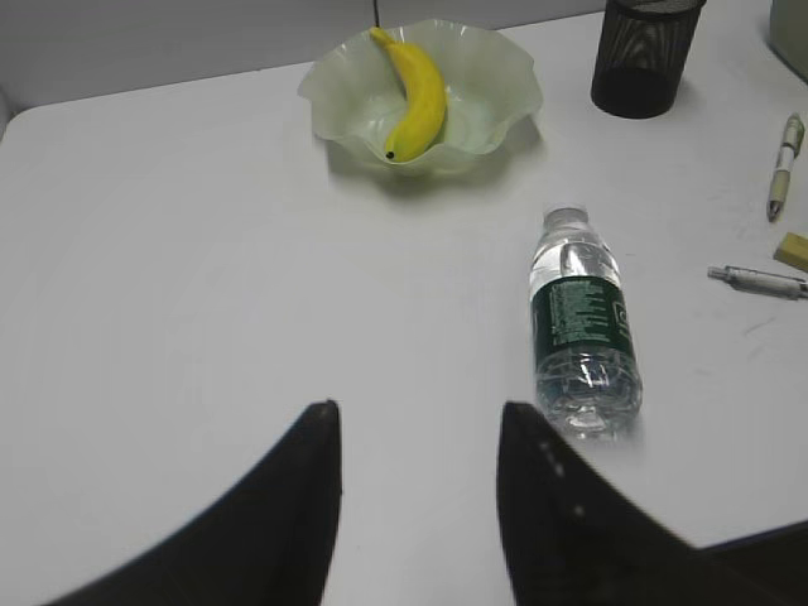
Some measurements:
Input: Sideways distance, fingertips to the bottle near (587, 378) in cm?
Output: 9.8 cm right
Input: How far apart sideways are the gripper tips and the yellow eraser near (792, 251), and in what direction in cm?
Output: 27.2 cm right
Input: Would the hand remain short of the yellow eraser near (792, 251) following a 52 cm forward move along its axis?
Output: No
